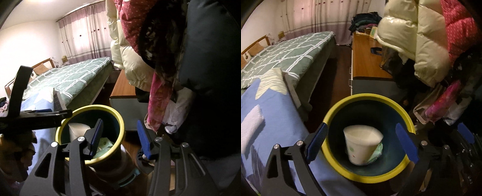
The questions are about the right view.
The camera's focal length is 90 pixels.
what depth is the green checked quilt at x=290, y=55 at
0.722 m.
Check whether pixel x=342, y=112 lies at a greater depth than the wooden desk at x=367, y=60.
Nope.
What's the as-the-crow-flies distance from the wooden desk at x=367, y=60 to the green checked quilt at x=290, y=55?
0.840 m.
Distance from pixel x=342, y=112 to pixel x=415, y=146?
0.221 m.
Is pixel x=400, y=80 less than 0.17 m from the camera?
Nope.
